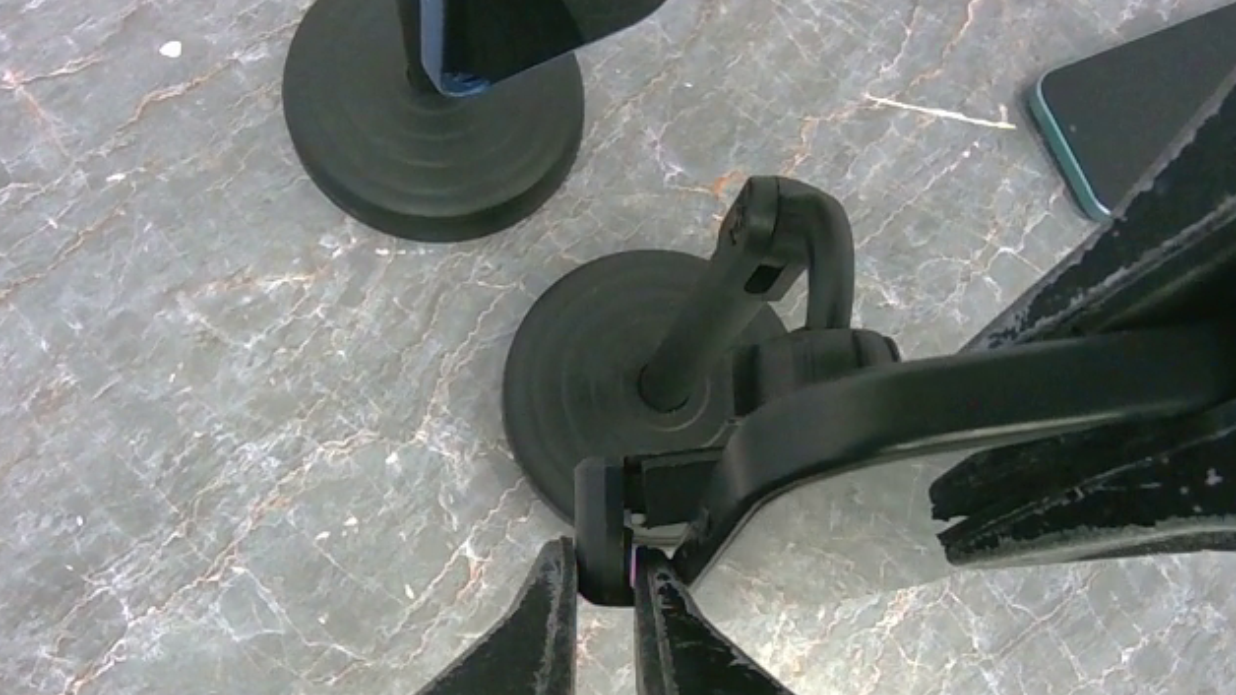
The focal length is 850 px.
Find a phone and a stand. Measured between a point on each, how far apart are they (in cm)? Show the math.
Phone: at (1114, 101), depth: about 36.5 cm
Stand: at (432, 164), depth: about 31.0 cm
Difference in the image plane: about 28.5 cm
Depth difference = 36.5 - 31.0 = 5.5 cm
Total distance = sqrt(difference in the image plane^2 + depth difference^2) = sqrt(28.5^2 + 5.5^2) = 29.0 cm
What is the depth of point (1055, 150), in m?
0.361
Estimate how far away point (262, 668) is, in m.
0.288
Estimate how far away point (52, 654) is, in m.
0.280
